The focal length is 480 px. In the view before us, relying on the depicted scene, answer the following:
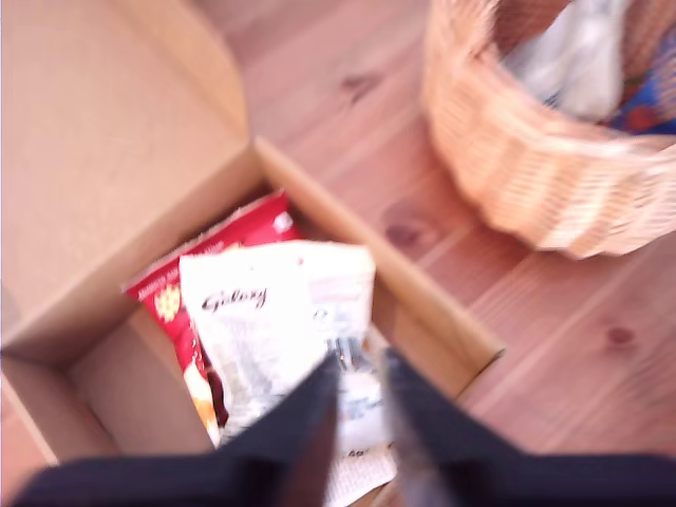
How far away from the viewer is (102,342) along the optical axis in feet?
1.06

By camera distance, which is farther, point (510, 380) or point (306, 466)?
point (510, 380)

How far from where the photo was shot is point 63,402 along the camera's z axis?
0.29 m

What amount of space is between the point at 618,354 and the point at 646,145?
14.1 cm

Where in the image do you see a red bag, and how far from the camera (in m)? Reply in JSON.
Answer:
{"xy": [244, 238], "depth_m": 0.319}

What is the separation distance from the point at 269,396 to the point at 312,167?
182 millimetres

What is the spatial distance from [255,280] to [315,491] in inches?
8.18

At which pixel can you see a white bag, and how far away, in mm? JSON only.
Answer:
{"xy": [264, 329], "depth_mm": 282}

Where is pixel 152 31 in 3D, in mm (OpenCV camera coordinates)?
(-121, -143, 302)

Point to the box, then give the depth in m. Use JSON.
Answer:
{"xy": [106, 160], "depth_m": 0.289}

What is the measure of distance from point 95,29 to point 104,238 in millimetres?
131

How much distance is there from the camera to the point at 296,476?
0.08 m

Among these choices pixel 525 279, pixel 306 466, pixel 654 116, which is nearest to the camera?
pixel 306 466

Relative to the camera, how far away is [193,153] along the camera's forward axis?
29.7 centimetres

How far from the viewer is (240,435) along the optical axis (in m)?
0.09

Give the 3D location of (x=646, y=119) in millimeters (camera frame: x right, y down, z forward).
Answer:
(164, -76, 260)

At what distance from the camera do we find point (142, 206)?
0.948ft

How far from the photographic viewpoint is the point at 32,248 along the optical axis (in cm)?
27.8

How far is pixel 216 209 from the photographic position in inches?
12.62
